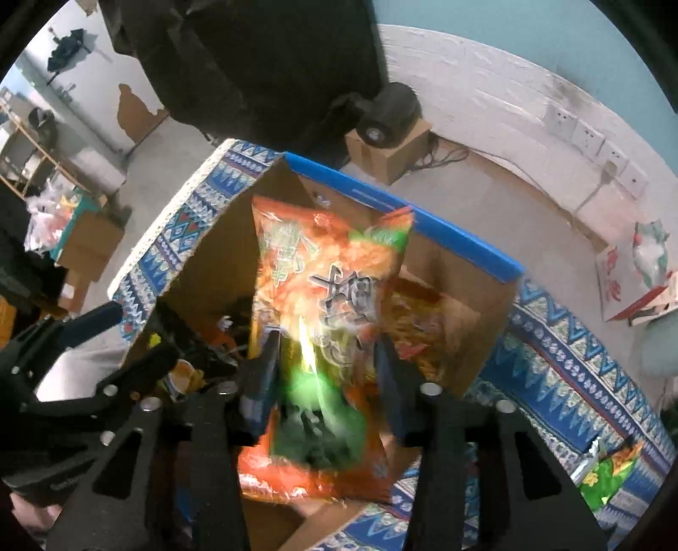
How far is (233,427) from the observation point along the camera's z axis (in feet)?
0.222

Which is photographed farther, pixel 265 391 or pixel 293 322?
pixel 293 322

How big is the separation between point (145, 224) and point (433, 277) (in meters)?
1.370

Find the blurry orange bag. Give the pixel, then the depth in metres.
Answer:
(327, 297), 0.114 metres

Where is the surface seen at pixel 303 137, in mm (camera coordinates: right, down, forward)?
(-66, -370, 634)

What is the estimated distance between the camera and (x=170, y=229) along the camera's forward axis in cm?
39.5

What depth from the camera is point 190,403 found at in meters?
0.070

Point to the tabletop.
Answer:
(572,360)

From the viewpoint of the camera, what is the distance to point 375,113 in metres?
0.608

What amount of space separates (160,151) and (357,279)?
6.289 feet

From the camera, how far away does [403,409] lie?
7.2 cm

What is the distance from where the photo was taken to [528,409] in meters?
0.172

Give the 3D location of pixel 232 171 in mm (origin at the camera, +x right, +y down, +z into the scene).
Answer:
(-166, -179, 408)

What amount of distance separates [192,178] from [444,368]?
499 millimetres

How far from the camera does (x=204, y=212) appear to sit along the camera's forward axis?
0.394 meters

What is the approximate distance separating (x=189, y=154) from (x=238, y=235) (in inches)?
53.37

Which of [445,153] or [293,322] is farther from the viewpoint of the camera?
[445,153]

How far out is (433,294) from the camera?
9.50 inches

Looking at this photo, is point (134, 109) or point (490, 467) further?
point (134, 109)
